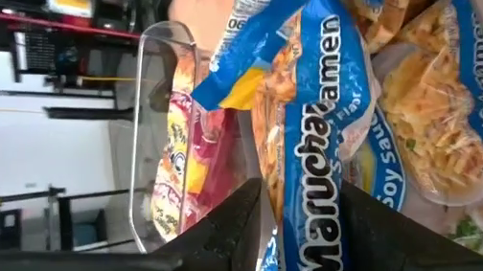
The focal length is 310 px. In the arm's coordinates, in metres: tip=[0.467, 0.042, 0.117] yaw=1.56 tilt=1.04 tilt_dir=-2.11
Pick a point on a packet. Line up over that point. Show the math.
Packet: pixel (440, 165)
Spot straight below the gripper: (383, 183)
Gap right in the image ≈ 0.013 m
Gap up in the image ≈ 0.008 m
Image right, in the arm's axes = (cos(yaw), sin(yaw)) = (cos(1.56), sin(1.56)) = (0.011, 1.000)
Image up, in the arm's axes = (-sin(yaw), cos(yaw)) = (-1.000, 0.011)
Move = gap right × image right + gap up × image up = 0.013 × (0.011, 1.000) + 0.008 × (-1.000, 0.011) = (-0.008, 0.013) m
Target = tip + move = (0.467, 0.042) + (-0.008, 0.013) = (0.459, 0.055) m
Length of the move = √((-0.008)² + 0.013²) = 0.015 m
Lined up before the move (within 0.02 m)? 0.015 < 0.02, so yes
